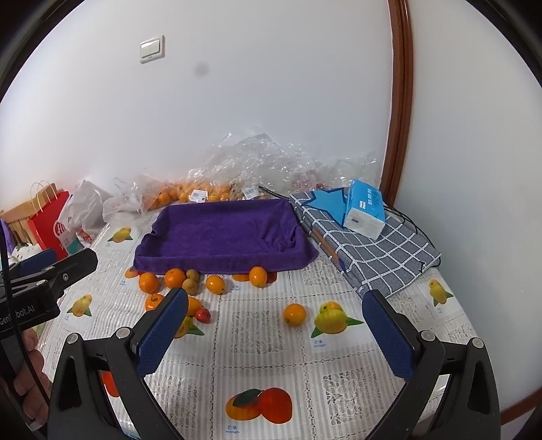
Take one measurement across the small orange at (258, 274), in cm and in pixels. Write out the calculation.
Physical span ≈ 3.6 cm
Endpoints: (258, 266), (258, 287)
Span in pixels = 287 − 266 = 21 px
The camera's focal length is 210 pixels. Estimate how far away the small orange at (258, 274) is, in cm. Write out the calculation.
Depth = focal length × physical span / span in pixels = 210 × 3.6 / 21 = 36.0 cm
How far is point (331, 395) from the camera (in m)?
0.200
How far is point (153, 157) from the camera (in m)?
0.600
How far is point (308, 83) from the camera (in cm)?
51.4
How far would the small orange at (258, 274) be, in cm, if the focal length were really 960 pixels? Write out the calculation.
Depth = focal length × physical span / span in pixels = 960 × 3.6 / 21 = 164.6 cm
